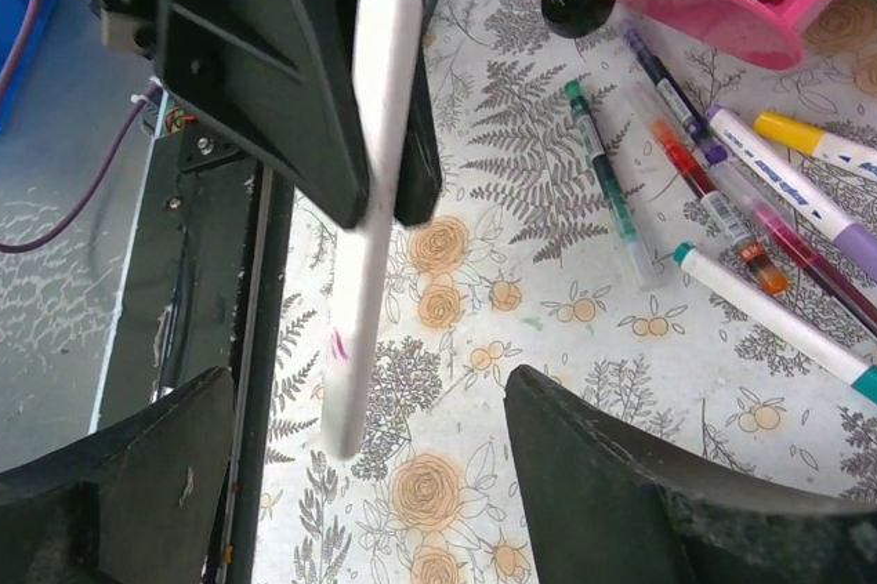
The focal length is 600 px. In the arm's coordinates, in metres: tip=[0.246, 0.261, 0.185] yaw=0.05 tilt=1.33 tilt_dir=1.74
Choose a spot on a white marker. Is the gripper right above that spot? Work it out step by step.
White marker: pixel (847, 234)
Spot straight below the gripper: (368, 379)
Offset right in the image ≈ 0.153 m
Offset up in the image ≈ 0.094 m
Image right, in the arm's axes = (cos(yaw), sin(yaw)) = (cos(0.05), sin(0.05)) = (0.999, 0.050)
Image up, in the arm's axes = (-sin(yaw), cos(yaw)) = (-0.050, 0.999)
Move = offset right * image right + offset up * image up = 0.153 * (0.999, 0.050) + 0.094 * (-0.050, 0.999) = (0.148, 0.102) m
New position = tip + move = (0.246, 0.261) + (0.148, 0.102) = (0.394, 0.363) m
Length of the move = sqrt(0.148^2 + 0.102^2) = 0.180 m
Lined up (within 0.02 m)? 0.180 >= 0.02, so no
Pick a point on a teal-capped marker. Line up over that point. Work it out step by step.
Teal-capped marker: pixel (859, 374)
Spot straight below the gripper: (368, 379)
Offset right in the image ≈ 0.141 m
Offset up in the image ≈ 0.031 m
Image right, in the arm's axes = (cos(yaw), sin(yaw)) = (cos(0.05), sin(0.05)) = (0.999, 0.050)
Image up, in the arm's axes = (-sin(yaw), cos(yaw)) = (-0.050, 0.999)
Move = offset right * image right + offset up * image up = 0.141 * (0.999, 0.050) + 0.031 * (-0.050, 0.999) = (0.139, 0.038) m
New position = tip + move = (0.246, 0.261) + (0.139, 0.038) = (0.385, 0.299) m
Length of the move = sqrt(0.139^2 + 0.038^2) = 0.144 m
Lined up before the move (within 0.02 m)? 0.144 >= 0.02, so no
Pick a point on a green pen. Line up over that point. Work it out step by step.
Green pen: pixel (579, 106)
Spot straight below the gripper: (368, 379)
Offset right in the image ≈ 0.053 m
Offset up in the image ≈ 0.210 m
Image right, in the arm's axes = (cos(yaw), sin(yaw)) = (cos(0.05), sin(0.05)) = (0.999, 0.050)
Image up, in the arm's axes = (-sin(yaw), cos(yaw)) = (-0.050, 0.999)
Move = offset right * image right + offset up * image up = 0.053 * (0.999, 0.050) + 0.210 * (-0.050, 0.999) = (0.042, 0.212) m
New position = tip + move = (0.246, 0.261) + (0.042, 0.212) = (0.288, 0.473) m
Length of the move = sqrt(0.042^2 + 0.212^2) = 0.216 m
Lined up before the move (within 0.02 m)? 0.216 >= 0.02, so no
